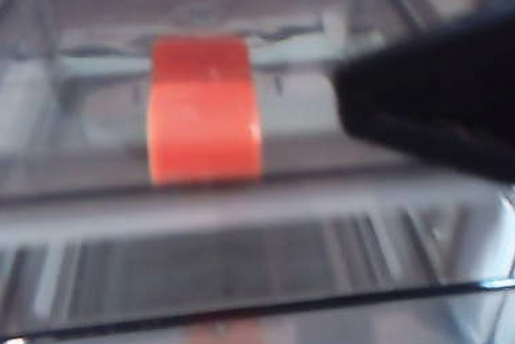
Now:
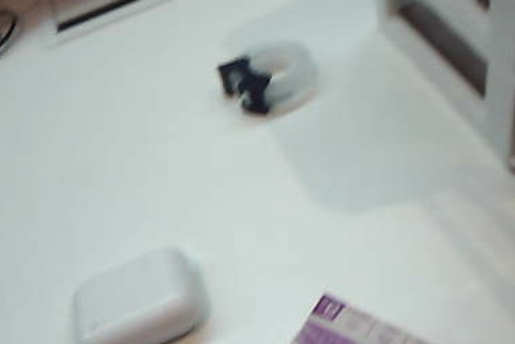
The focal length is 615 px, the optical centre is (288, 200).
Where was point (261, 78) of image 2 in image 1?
out of view
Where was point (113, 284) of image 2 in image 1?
out of view
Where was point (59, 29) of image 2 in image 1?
out of view
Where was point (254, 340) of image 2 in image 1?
out of view
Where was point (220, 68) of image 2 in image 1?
out of view
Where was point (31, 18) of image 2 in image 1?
out of view
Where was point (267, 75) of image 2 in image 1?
out of view
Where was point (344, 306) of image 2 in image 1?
out of view
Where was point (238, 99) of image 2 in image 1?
out of view
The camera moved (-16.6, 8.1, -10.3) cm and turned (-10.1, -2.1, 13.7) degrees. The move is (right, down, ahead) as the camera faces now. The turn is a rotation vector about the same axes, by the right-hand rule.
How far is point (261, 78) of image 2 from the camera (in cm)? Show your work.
Same point in image 1: out of view, so can't triangulate
Depth by eye: about 35.5 cm
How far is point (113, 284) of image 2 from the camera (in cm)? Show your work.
Same point in image 1: out of view, so can't triangulate
Depth by eye: about 27.5 cm
